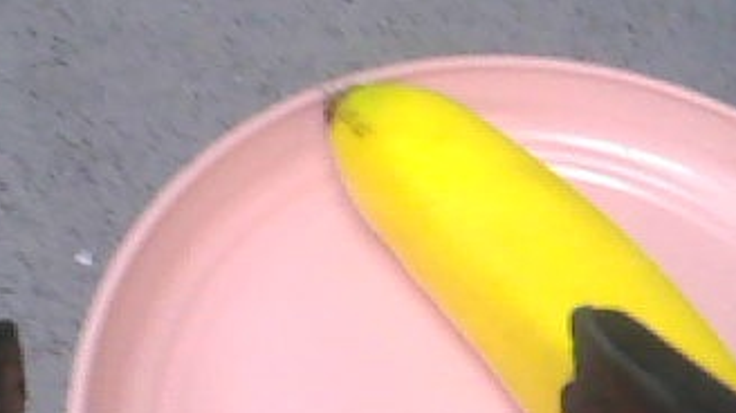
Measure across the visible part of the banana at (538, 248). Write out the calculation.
Real span: about 4.2 cm
Edge pixels: (450, 319), (594, 205)
Span in pixels = sqrt((594 - 450)^2 + (319 - 205)^2) = 184 px
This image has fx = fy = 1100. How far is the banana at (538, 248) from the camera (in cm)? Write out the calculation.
Distance from the camera = focal length * real span / span in pixels = 1100 * 4.2 / 184 = 25.1 cm
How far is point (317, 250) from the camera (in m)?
0.289
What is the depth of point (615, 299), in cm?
22.8
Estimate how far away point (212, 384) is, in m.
0.262
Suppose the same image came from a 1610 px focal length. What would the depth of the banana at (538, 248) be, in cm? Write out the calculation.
Distance from the camera = focal length * real span / span in pixels = 1610 * 4.2 / 184 = 36.8 cm
